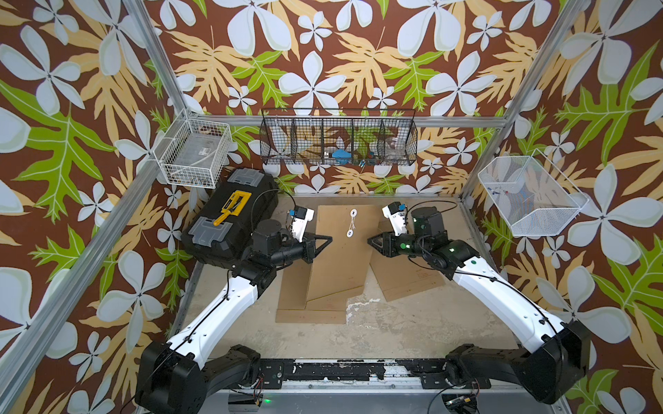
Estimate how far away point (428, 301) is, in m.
0.912
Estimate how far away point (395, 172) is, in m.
1.168
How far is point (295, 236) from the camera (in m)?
0.690
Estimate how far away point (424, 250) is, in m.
0.575
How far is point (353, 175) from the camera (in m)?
1.180
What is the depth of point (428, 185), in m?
1.235
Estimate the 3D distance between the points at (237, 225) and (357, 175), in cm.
58.5
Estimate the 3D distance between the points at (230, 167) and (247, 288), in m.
0.765
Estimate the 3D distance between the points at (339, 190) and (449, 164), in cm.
51.7
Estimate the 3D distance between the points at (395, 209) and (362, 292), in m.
0.370
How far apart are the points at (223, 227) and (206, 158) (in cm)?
23.9
